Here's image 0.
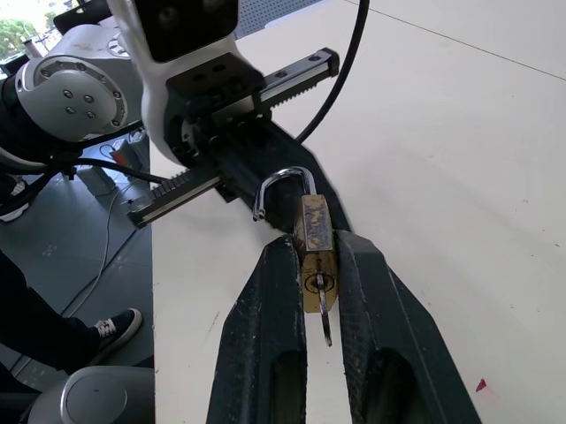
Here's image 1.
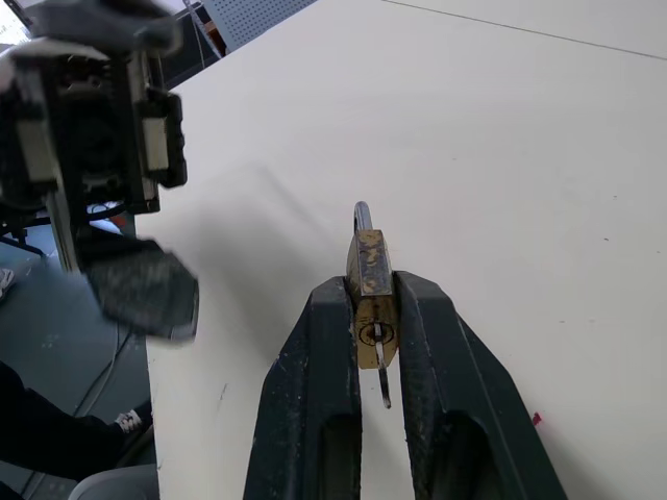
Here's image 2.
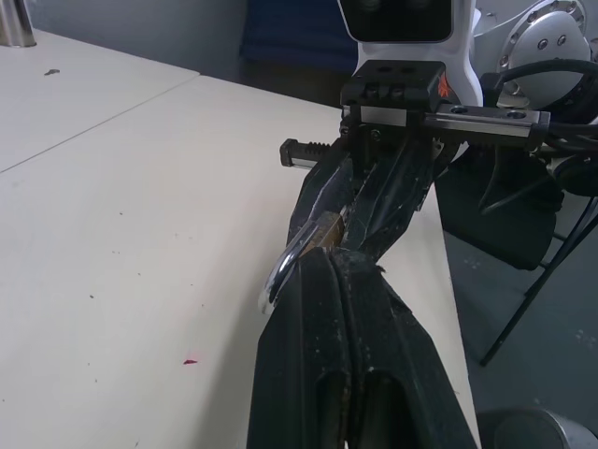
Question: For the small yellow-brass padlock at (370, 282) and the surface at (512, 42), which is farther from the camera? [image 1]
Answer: The surface at (512, 42).

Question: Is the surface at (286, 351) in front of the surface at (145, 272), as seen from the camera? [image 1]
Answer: Yes.

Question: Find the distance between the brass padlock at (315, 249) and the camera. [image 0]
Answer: 89 mm.

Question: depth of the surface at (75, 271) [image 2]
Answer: 225 mm.

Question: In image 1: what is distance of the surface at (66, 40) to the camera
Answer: 122 mm.

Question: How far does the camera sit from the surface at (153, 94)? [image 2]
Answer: 480 mm.

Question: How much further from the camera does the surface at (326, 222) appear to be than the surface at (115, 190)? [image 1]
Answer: 131 mm.

